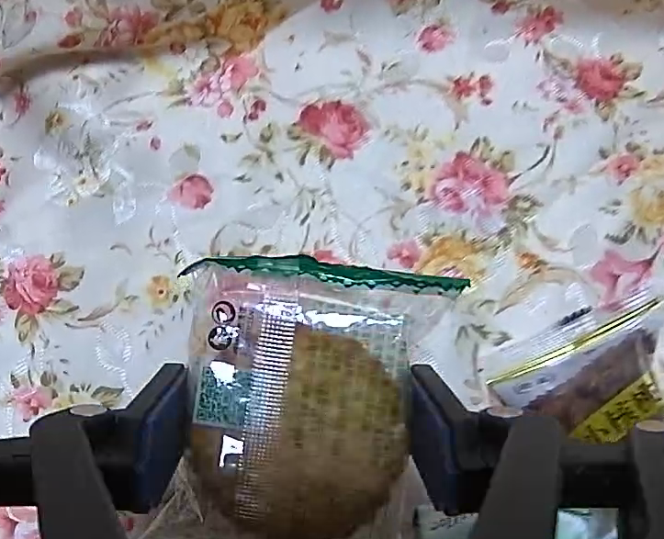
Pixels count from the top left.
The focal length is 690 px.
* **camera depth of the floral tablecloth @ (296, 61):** 26 centimeters
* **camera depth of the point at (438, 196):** 24 centimeters
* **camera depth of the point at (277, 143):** 25 centimeters
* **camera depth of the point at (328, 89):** 25 centimeters
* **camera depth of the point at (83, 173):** 24 centimeters
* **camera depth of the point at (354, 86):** 25 centimeters
